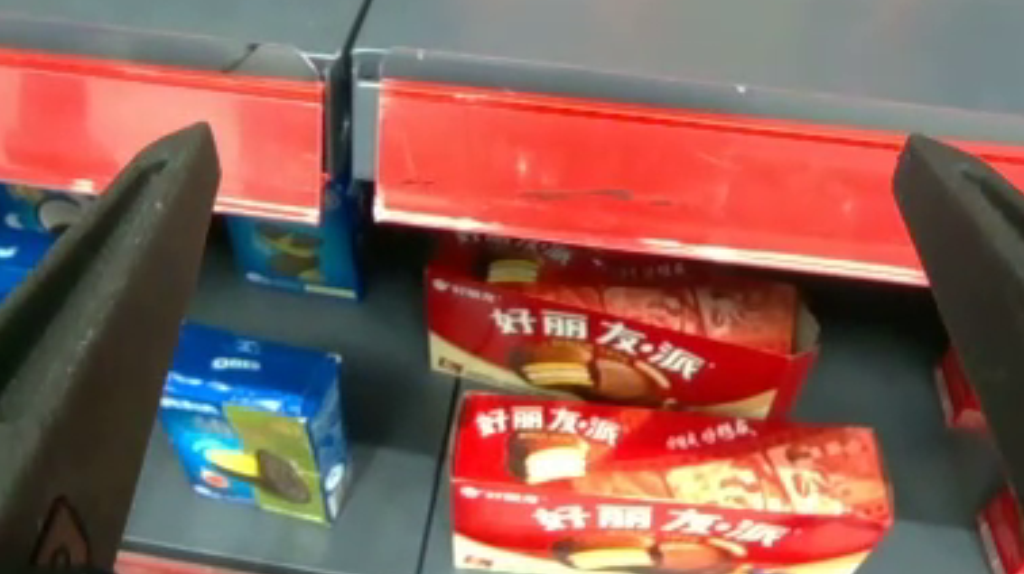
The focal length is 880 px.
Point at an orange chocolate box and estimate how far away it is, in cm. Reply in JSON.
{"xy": [608, 328], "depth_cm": 50.4}
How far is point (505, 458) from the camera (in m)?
0.440
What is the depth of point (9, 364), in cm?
8.1
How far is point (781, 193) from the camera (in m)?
0.208
